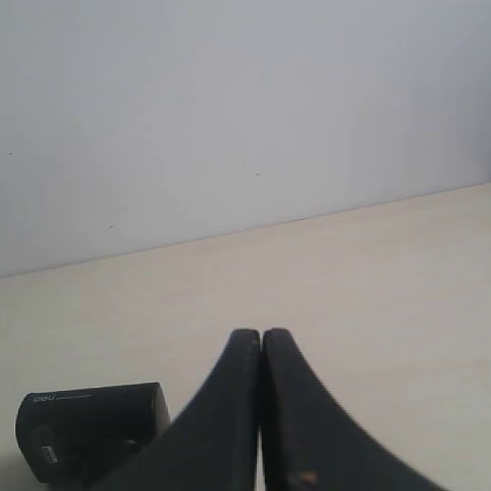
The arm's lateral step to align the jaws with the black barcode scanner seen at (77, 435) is 11.3 centimeters left.
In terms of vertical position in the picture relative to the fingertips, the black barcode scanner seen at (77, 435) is further down.
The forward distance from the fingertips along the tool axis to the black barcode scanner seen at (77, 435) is 15.6 centimeters.
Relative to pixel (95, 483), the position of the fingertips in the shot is higher.
